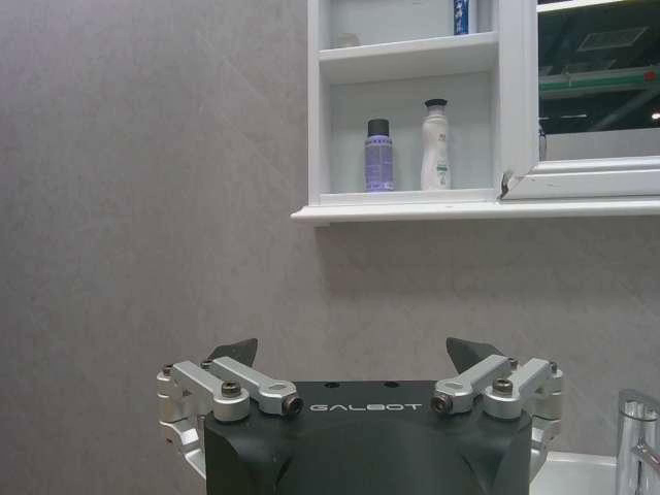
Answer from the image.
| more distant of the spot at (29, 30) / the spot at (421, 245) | spot at (29, 30) |
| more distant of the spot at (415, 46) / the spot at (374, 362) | spot at (374, 362) |
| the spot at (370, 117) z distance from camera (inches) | 27.1 |
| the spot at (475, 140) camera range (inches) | 25.7 |
